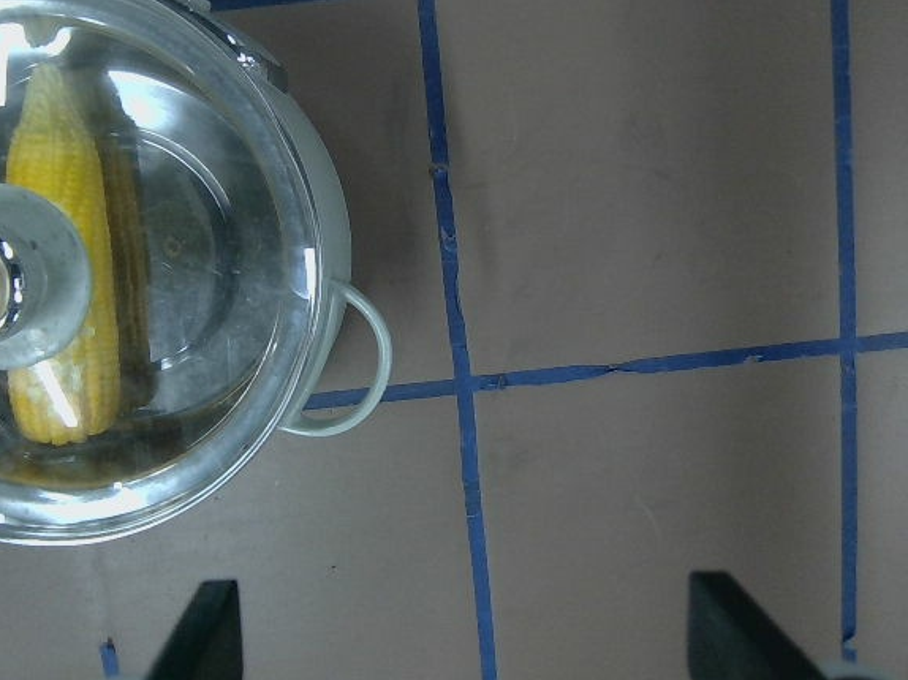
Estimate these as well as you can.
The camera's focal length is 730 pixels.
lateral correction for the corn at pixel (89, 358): Left.
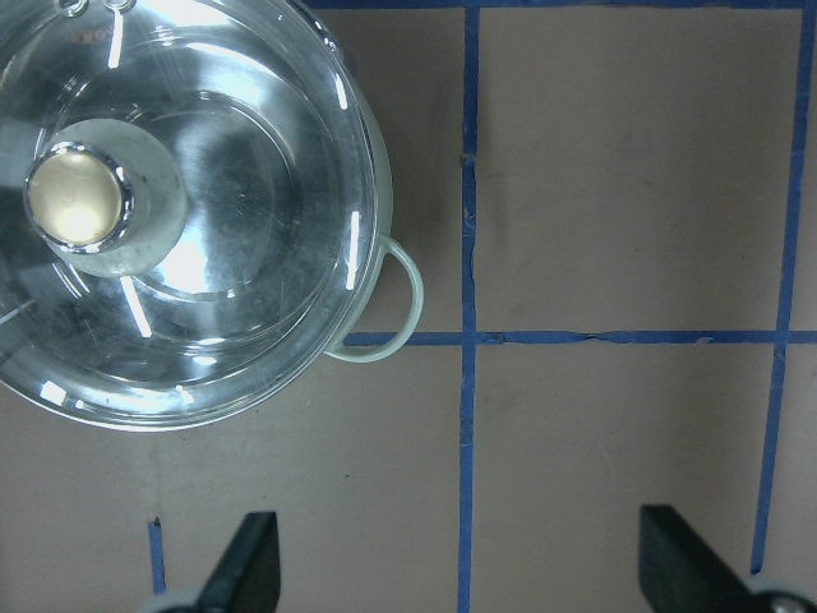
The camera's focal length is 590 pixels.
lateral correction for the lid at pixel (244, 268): Left.
